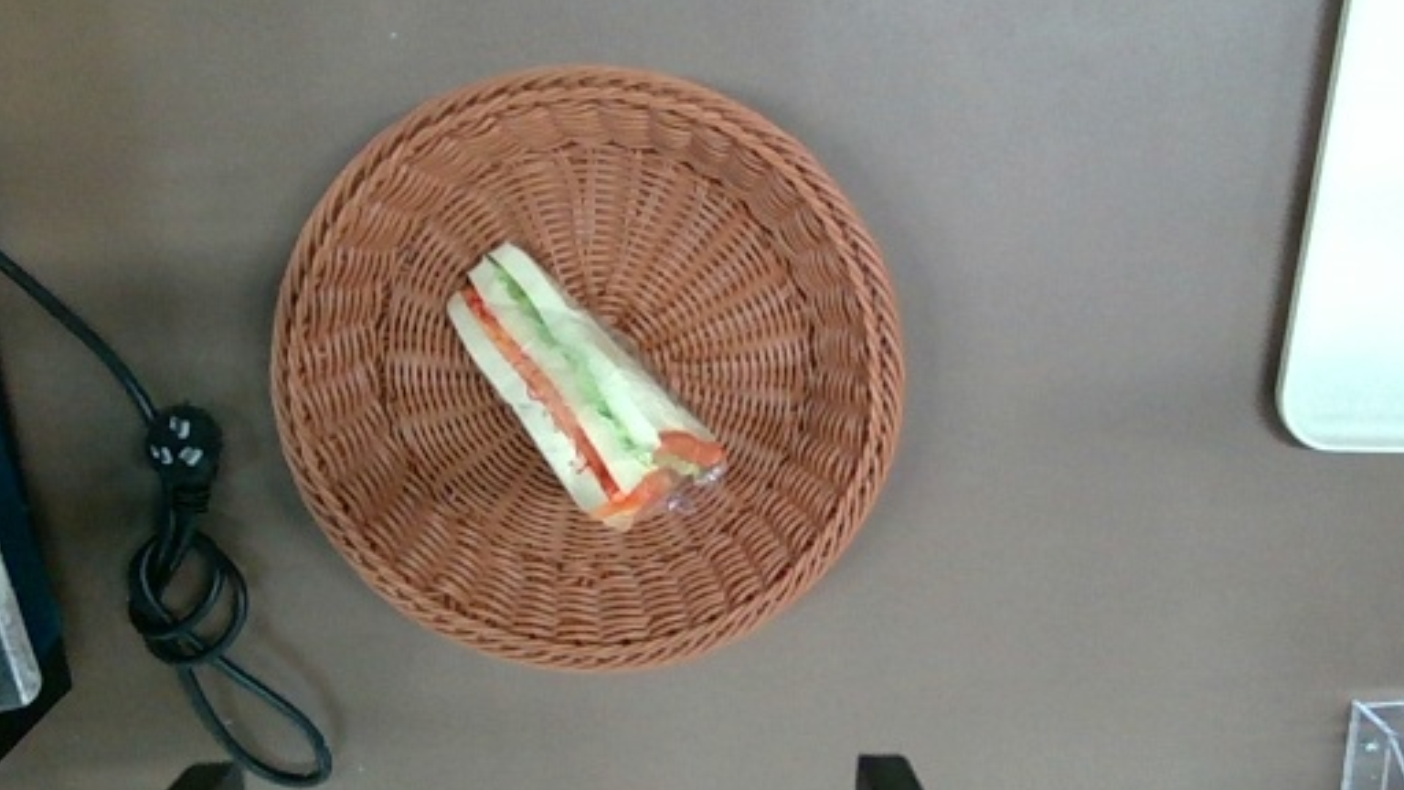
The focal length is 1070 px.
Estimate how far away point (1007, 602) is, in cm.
59.3
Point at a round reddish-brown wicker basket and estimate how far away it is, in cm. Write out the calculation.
Position in the image: (379, 259)
Edges: (279, 438), (895, 301)
Span in the image = sqrt((895 - 279)^2 + (438 - 301)^2) = 631 px
True span: about 29.4 cm
Depth = focal length * true span / span in the image = 1070 * 29.4 / 631 = 49.9 cm
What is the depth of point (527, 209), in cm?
52.0
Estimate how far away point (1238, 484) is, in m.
0.58
